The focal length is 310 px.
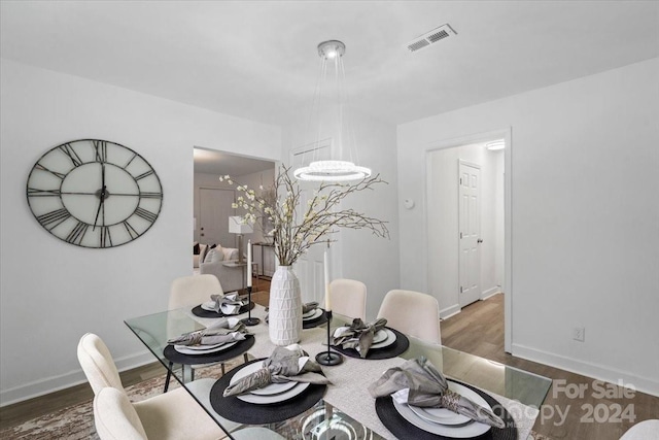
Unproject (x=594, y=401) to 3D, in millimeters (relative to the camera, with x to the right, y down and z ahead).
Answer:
(1897, 1297, 2195)

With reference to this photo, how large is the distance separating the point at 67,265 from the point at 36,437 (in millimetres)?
1155

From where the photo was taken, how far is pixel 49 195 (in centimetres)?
234

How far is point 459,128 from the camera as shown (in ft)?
10.7

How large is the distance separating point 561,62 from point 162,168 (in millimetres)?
3437

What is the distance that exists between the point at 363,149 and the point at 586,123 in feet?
6.37

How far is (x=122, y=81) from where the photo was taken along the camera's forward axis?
8.34 feet

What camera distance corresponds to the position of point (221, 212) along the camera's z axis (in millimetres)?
7773

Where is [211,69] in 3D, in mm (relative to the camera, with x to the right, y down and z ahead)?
(-904, -1152, 2352)

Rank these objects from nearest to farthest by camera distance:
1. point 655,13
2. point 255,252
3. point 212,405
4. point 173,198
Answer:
point 212,405 < point 655,13 < point 173,198 < point 255,252

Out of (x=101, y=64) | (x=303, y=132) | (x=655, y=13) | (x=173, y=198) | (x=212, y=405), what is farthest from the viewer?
(x=303, y=132)

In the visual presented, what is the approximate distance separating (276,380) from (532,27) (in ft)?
7.80

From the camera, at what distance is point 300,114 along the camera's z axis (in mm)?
3375

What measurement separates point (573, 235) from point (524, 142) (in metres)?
0.92

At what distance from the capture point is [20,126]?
2225 millimetres

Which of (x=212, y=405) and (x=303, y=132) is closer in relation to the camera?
(x=212, y=405)

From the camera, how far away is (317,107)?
3189 millimetres

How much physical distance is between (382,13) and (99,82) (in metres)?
2.36

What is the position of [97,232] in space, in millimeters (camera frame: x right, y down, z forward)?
(-1920, 102, 2537)

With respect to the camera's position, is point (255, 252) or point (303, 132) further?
point (255, 252)

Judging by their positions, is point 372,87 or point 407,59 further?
point 372,87

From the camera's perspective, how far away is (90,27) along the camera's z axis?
6.03 feet

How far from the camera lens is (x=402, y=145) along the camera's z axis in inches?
149
